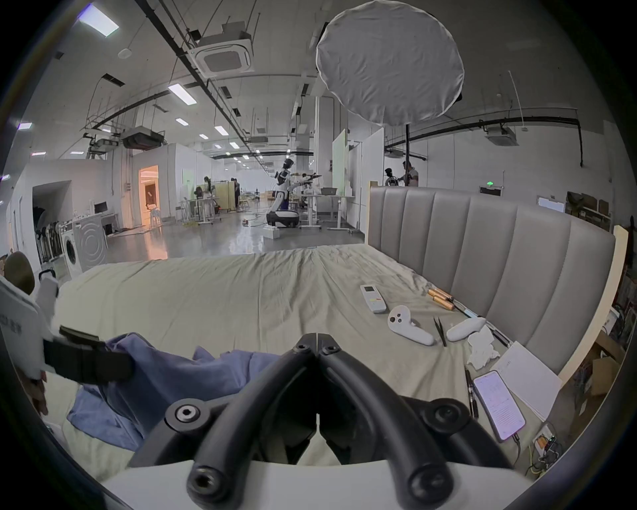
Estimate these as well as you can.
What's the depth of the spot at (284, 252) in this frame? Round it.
39 inches from the camera.
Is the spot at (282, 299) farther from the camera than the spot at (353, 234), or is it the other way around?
The spot at (353, 234), I'd say.
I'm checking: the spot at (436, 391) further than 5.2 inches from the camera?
Yes
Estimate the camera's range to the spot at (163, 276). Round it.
Close to 26 inches.
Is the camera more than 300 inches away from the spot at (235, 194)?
No
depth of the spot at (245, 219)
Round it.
It's roughly 187 inches from the lens.
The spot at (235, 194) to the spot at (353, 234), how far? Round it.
It's about 196 inches.
